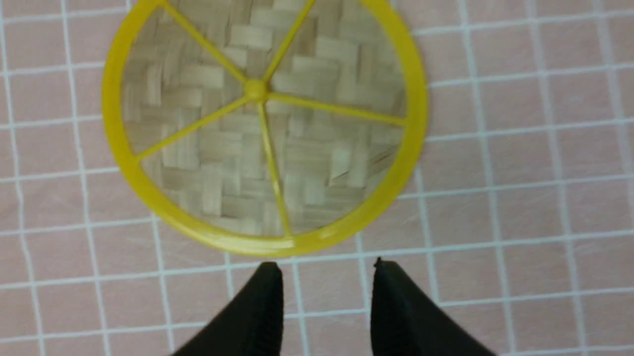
The Euclidean distance from the point at (78, 91) to the lid @ (257, 149) measures 14.2 centimeters.
The lid @ (257, 149) is at a depth of 28.1 centimeters.
In camera coordinates, the point at (516, 148) has a depth of 30.7 centimeters.
